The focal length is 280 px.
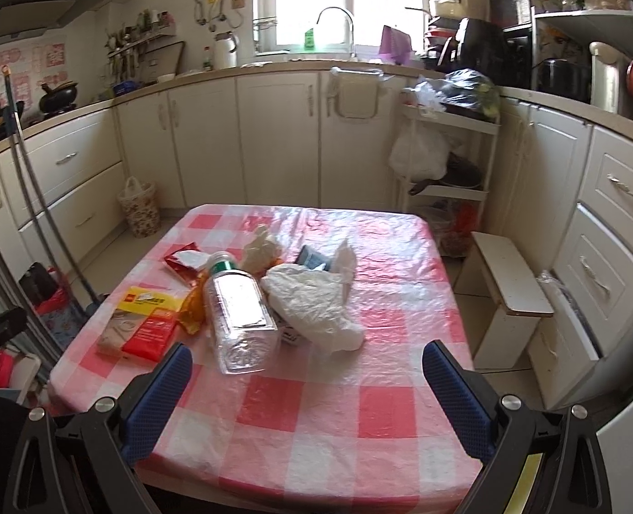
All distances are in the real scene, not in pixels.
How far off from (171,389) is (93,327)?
0.323 m

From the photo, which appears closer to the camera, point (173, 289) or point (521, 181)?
point (173, 289)

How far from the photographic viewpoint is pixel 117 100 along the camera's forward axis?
1051 mm

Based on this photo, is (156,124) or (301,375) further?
(156,124)

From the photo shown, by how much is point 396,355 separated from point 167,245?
1.371 feet

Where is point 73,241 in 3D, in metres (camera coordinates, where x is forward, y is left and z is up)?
(0.961, 1.147, 0.087)

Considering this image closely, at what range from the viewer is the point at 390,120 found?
1.041 m

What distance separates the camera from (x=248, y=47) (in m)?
1.334

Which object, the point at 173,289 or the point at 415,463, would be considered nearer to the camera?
the point at 415,463

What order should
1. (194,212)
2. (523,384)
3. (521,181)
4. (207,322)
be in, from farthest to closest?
(521,181)
(523,384)
(194,212)
(207,322)

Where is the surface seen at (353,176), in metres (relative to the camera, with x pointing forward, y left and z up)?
(1.215, -0.166, 0.361)

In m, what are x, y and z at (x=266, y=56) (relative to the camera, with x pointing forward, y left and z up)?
(1.377, 0.292, 1.223)

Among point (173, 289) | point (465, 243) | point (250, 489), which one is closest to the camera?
point (250, 489)

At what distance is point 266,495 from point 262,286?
19.5cm

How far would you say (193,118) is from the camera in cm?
112.8

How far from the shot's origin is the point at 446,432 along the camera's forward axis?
0.199 metres

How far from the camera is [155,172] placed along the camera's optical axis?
50.99 inches

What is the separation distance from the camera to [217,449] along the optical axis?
18.8cm

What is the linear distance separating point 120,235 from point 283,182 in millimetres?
992

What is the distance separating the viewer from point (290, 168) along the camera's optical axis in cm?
124.6

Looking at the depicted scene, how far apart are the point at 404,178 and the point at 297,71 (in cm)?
62.6

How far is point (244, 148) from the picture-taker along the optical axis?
120.9 centimetres

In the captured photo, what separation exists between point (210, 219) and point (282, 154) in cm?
78.6
